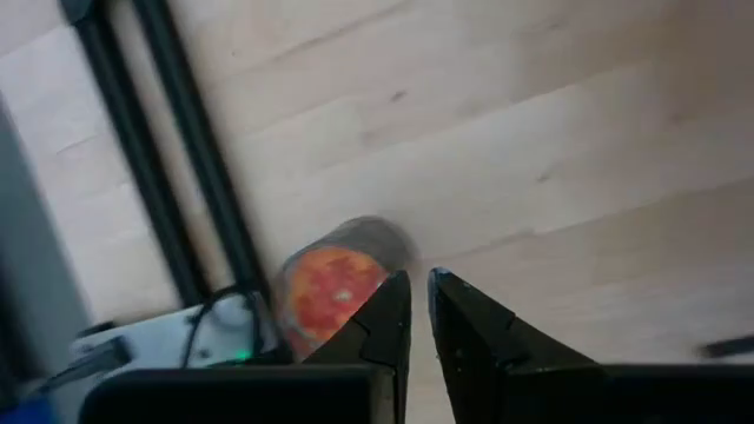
Straight-line range from the fingertips to the black frame rail at column 173, row 60: 27 cm.
